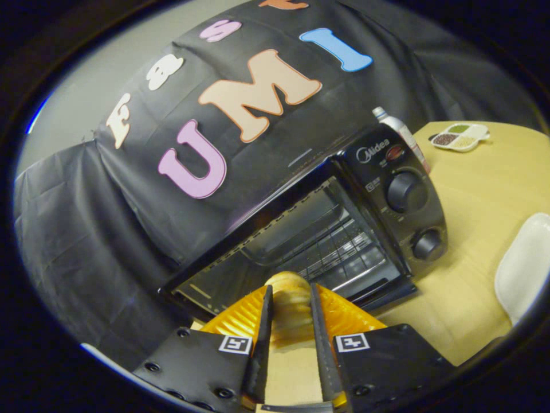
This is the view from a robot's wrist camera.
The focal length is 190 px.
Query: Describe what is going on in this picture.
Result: A gripper with two fingers is holding a rounded, pale golden item that looks like bread in front of a black Midea toaster oven on a table. Behind the oven hangs a dark cloth with colourful cut-out letters, including a large "UMI". A white dish and a small divided tray are on the table to the right.
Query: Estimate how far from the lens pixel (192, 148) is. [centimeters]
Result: 63.3 cm.
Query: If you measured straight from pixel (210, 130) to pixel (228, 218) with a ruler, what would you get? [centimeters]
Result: 39.2 cm.
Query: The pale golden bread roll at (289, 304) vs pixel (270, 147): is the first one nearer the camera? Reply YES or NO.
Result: YES.
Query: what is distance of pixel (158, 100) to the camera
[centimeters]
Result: 57.0 cm.
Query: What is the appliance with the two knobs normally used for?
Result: It is normally used for toasting, baking or heating food.
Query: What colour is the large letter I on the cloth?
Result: Light blue
